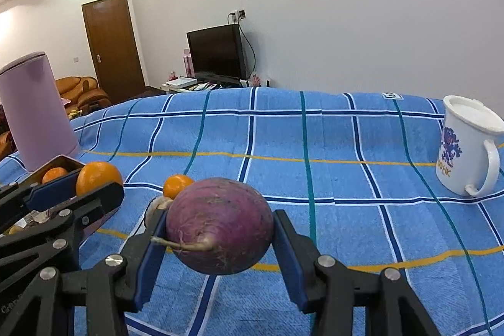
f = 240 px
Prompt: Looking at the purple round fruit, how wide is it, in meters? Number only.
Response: 0.048

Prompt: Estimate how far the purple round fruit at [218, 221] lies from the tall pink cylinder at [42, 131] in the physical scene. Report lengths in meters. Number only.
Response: 0.419

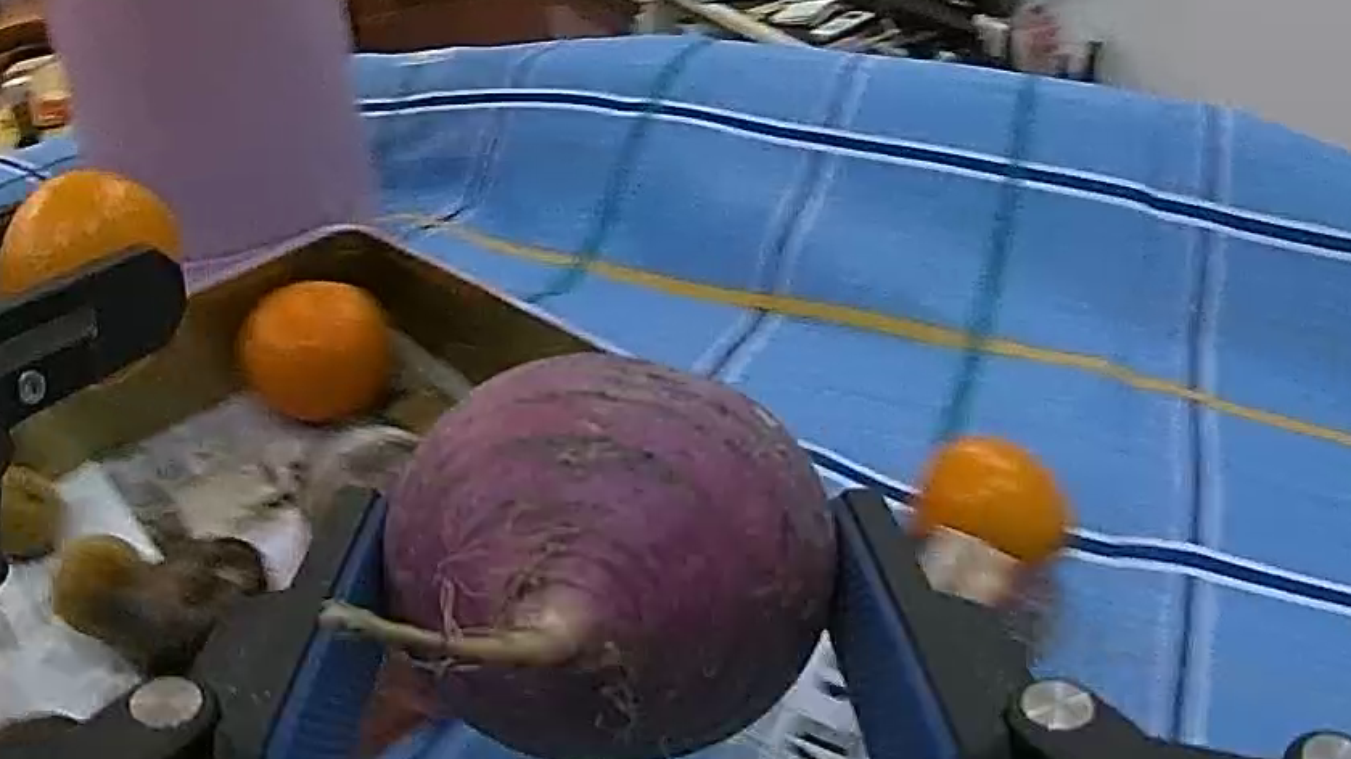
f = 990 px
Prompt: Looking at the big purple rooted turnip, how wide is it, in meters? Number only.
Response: 0.047

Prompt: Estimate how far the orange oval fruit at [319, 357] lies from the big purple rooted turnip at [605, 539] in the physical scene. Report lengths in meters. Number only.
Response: 0.214

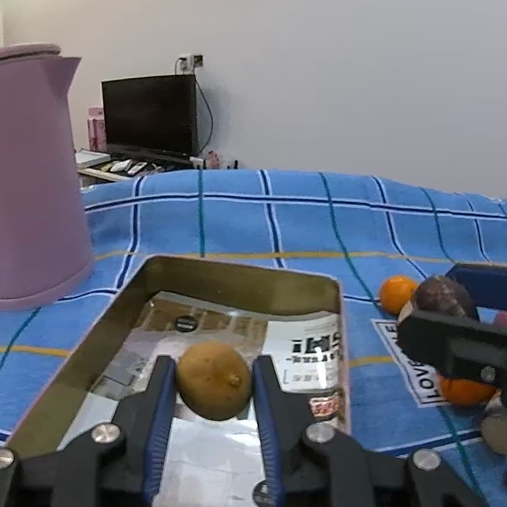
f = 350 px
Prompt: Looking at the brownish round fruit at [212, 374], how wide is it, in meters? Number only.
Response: 0.024

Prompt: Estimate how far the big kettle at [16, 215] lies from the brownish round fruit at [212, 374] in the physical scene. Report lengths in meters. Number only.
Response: 0.235

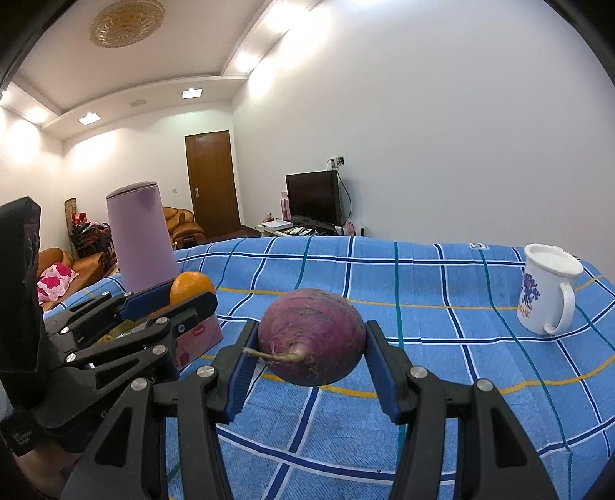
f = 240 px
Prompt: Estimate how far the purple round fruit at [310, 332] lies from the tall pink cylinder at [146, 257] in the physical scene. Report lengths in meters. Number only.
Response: 0.426

